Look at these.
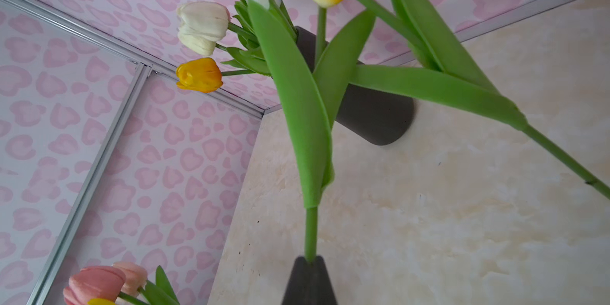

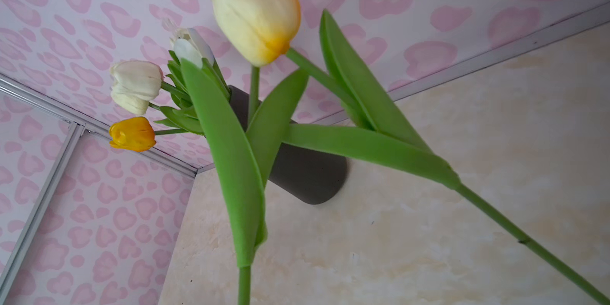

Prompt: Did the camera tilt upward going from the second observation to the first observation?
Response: No.

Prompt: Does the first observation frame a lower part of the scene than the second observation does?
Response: Yes.

